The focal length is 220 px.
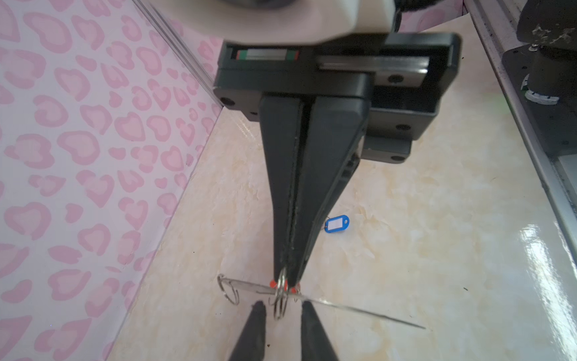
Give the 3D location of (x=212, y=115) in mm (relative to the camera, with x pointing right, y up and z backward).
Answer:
(-282, 220, -814)

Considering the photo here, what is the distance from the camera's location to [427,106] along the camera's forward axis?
97 mm

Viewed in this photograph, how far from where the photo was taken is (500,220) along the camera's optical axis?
0.899 feet

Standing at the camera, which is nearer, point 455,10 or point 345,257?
point 345,257

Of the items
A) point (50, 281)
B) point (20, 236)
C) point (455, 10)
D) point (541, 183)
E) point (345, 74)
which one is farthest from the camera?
point (455, 10)

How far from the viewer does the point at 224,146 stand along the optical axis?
0.665m

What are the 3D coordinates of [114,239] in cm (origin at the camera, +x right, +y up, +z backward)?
(-40.9, -13.0, -50.7)

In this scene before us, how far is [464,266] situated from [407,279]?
6.3 cm

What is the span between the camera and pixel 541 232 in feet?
0.829

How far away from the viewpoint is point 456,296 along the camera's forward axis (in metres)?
0.254

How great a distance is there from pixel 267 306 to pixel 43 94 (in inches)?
22.87

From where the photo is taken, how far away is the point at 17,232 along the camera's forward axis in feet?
1.250

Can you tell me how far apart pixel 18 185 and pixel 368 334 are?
62.7 cm

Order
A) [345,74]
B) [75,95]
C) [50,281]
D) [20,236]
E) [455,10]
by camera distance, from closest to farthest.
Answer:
[345,74], [20,236], [50,281], [75,95], [455,10]

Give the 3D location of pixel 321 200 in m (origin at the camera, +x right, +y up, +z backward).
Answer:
(0.013, -0.008, -0.092)

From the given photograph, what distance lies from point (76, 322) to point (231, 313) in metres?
0.347

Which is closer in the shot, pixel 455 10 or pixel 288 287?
pixel 288 287

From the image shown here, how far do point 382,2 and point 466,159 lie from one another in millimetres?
345

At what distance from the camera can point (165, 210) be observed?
2.038 ft

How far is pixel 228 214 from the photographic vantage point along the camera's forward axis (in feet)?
1.645

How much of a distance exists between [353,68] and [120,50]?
716 millimetres

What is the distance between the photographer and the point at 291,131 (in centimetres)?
9.4

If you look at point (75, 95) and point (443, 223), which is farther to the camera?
point (75, 95)
